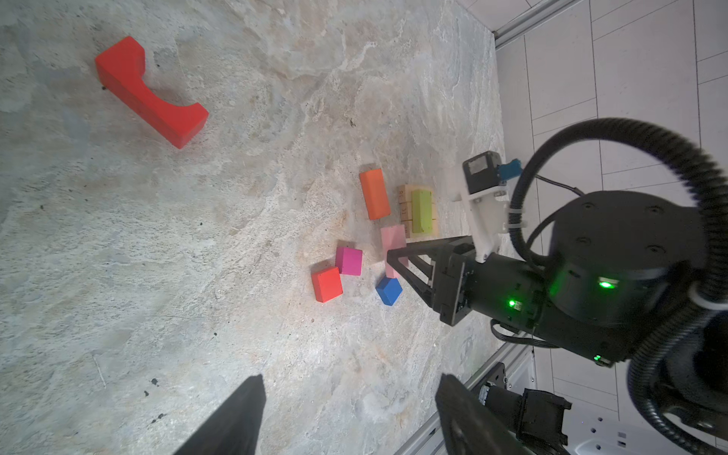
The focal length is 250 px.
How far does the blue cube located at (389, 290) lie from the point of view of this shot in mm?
346 mm
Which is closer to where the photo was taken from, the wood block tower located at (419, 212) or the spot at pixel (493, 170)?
the spot at pixel (493, 170)
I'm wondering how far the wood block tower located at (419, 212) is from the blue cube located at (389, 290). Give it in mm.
116 mm
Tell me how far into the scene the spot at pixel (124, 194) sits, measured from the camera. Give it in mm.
191 mm
